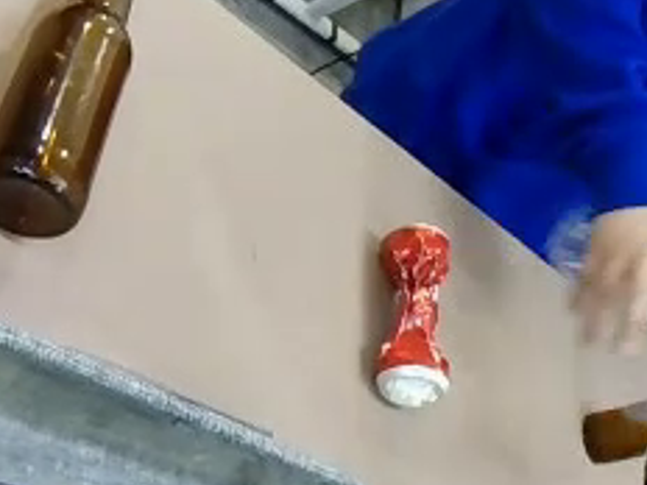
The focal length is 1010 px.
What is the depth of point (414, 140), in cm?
103.3
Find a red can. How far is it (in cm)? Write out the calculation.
Position in the image: (414, 255)
Opposite edges: (410, 408), (414, 227)
Size in pixels = √((414 − 410)² + (408 − 227)²) = 181 px
Real size ≈ 13.0 cm
Distance = focal length × real size ÷ size in pixels = 1010 × 13.0 ÷ 181 = 72.5 cm
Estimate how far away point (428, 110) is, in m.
1.017
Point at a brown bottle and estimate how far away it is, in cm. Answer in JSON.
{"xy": [40, 151], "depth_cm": 44.2}
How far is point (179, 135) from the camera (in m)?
0.602
